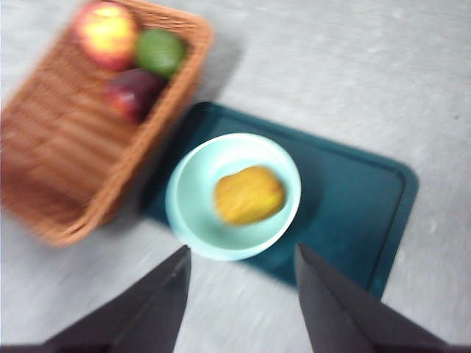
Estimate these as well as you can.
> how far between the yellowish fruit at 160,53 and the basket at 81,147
15.4 cm
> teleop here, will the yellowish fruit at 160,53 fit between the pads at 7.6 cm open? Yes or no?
yes
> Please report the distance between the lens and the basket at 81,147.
41.1 cm
